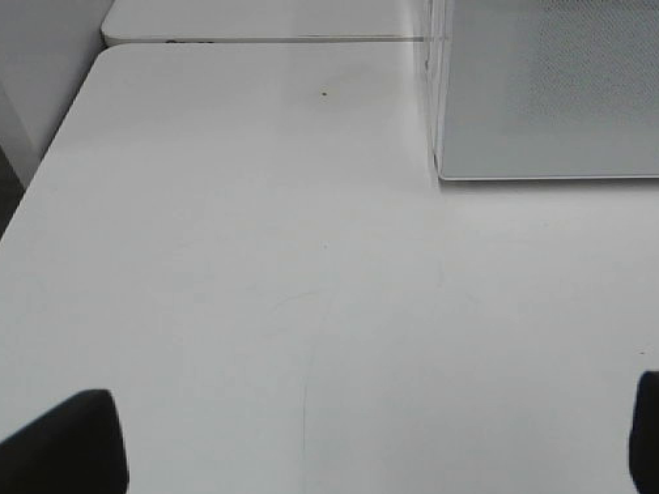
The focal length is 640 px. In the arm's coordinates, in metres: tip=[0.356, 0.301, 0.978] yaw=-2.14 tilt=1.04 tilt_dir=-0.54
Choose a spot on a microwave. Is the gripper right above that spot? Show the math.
Microwave: pixel (617, 92)
Going straight down, the gripper lands: below the picture
Gap right in the picture ~ 0.168 m
Gap up in the picture ~ 0.352 m
Picture right, in the arm's axes = (cos(yaw), sin(yaw)) = (cos(-2.14), sin(-2.14)) = (-0.539, -0.842)
Picture up, in the arm's axes = (-sin(yaw), cos(yaw)) = (0.842, -0.539)
Move = gap right * picture right + gap up * picture up = 0.168 * (-0.539, -0.842) + 0.352 * (0.842, -0.539) = (0.206, -0.331) m
Goal = tip + move = (0.356, 0.301) + (0.206, -0.331) = (0.562, -0.030) m
Length of the move = sqrt(0.206**2 + (-0.331)**2) = 0.390 m
Lined up (within 0.02 m)? 0.390 >= 0.02, so no
